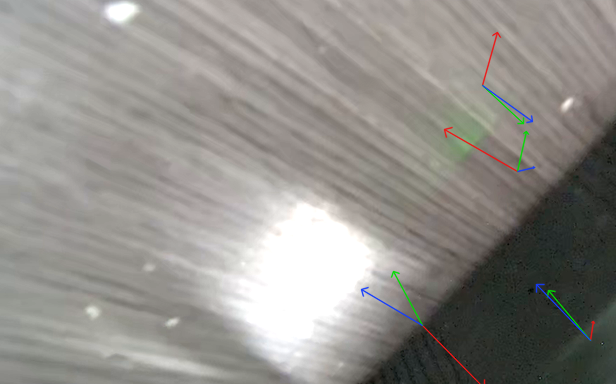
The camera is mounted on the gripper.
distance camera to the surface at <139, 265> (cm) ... 7.7
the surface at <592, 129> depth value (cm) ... 8.1
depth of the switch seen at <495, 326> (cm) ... 8.2
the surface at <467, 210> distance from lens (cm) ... 8.4
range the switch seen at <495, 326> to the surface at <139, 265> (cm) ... 6.0
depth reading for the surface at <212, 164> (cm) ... 7.1
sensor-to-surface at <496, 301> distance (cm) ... 8.4
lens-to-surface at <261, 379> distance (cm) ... 9.5
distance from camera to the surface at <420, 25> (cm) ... 6.6
